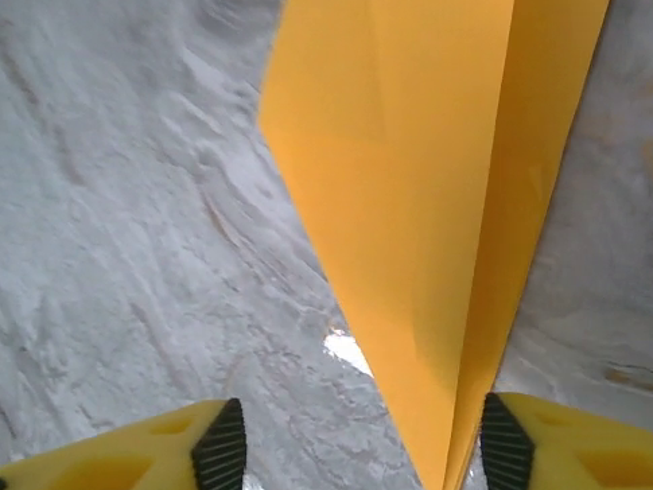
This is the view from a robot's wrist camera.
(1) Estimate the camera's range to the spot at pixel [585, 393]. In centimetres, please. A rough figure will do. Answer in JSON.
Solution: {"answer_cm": 11}
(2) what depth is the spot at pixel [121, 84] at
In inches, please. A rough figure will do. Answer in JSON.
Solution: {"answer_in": 8}
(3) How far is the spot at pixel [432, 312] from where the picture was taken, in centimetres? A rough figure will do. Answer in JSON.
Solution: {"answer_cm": 13}
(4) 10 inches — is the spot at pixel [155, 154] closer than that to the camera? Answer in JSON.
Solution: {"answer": true}
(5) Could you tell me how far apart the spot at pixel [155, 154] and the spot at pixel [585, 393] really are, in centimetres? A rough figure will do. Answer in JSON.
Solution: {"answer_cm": 16}
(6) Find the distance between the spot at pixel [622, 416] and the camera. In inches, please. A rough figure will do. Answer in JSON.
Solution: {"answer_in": 4}
